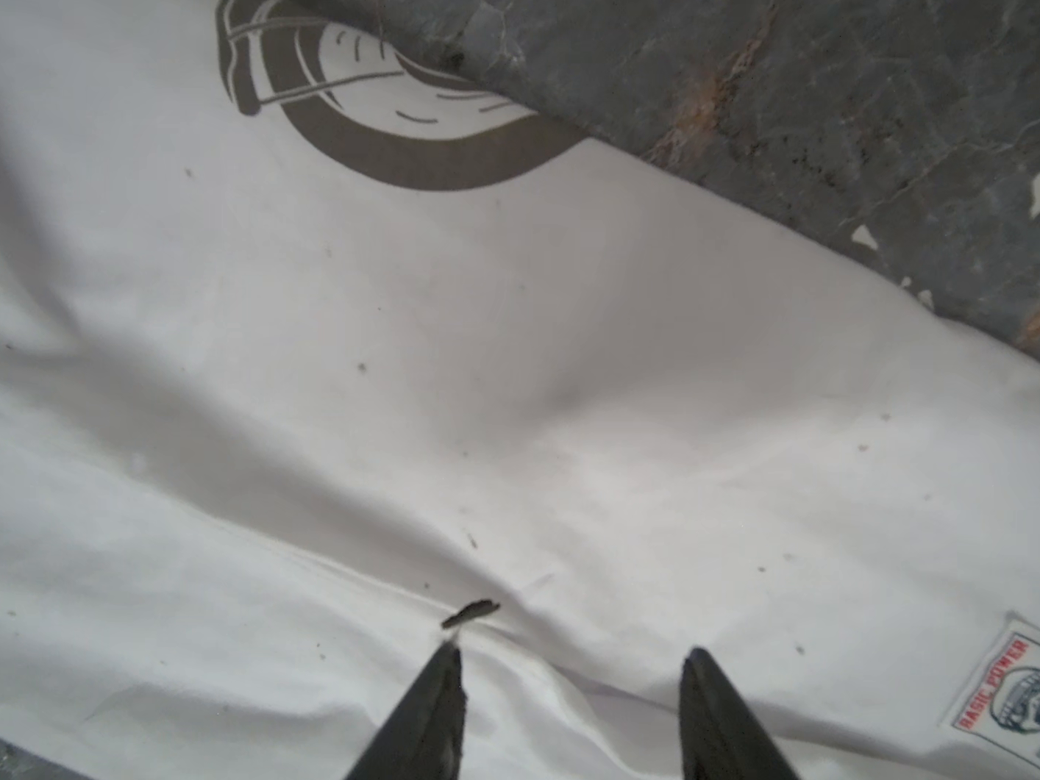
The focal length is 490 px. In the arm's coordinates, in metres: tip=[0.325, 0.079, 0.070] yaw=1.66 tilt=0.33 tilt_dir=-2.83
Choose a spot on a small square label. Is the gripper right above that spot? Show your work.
Small square label: pixel (1029, 698)
Where the gripper would land: (583, 544)
Offset right in the picture ≈ 0.129 m
Offset up in the picture ≈ -0.041 m
Picture right, in the arm's axes = (cos(yaw), sin(yaw)) = (cos(1.66), sin(1.66)) = (-0.089, 0.996)
Picture up, in the arm's axes = (-sin(yaw), cos(yaw)) = (-0.996, -0.089)
Move = offset right · picture right + offset up · picture up = 0.129 · (-0.089, 0.996) + (-0.041) · (-0.996, -0.089) = (0.029, 0.132) m
Goal = tip + move = (0.325, 0.079) + (0.029, 0.132) = (0.354, 0.211) m
Distance to move = √(0.029² + 0.132²) = 0.135 m
Lined up (within 0.02 m)? 0.135 ≥ 0.02, so no
